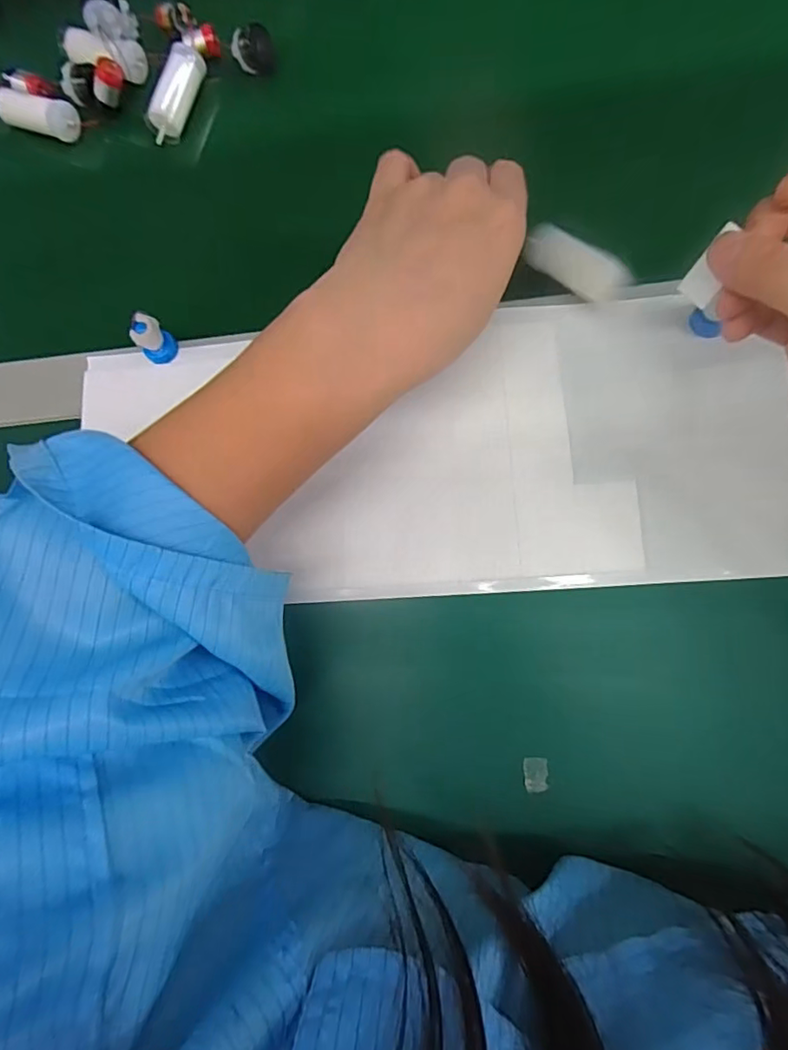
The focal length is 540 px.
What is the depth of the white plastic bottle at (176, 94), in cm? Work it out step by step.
Endpoints: (195, 49), (156, 144)
Physical span ≈ 6.5 cm
Apparent span = √((195 − 156)² + (144 − 49)²) = 103 px
Distance from the camera = focal length × physical span ÷ apparent span = 540 × 6.5 ÷ 103 = 34.1 cm
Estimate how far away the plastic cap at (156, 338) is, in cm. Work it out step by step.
Endpoints: (131, 317), (173, 360)
Physical span ≈ 3.4 cm
Apparent span = √((173 − 131)² + (360 − 317)²) = 60 px
Distance from the camera = focal length × physical span ÷ apparent span = 540 × 3.4 ÷ 60 = 30.6 cm
